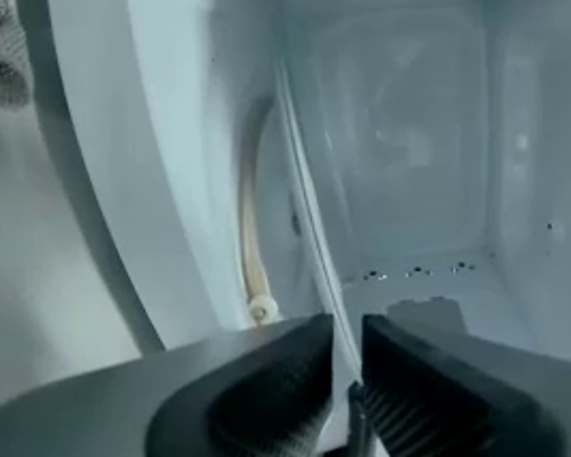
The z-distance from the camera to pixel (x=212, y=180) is 108 millimetres.
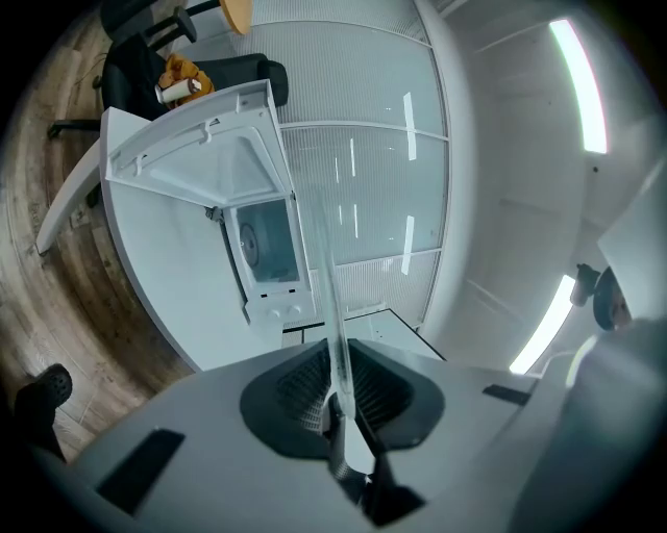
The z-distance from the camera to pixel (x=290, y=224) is 467 millimetres.
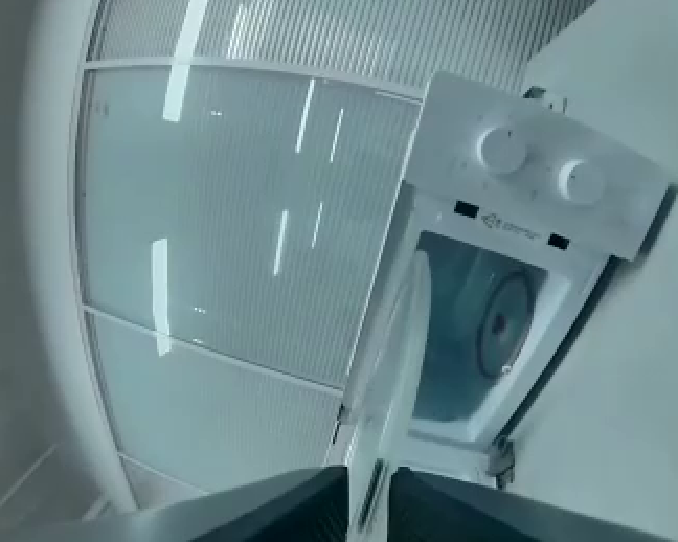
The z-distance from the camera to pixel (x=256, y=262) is 1131 millimetres.
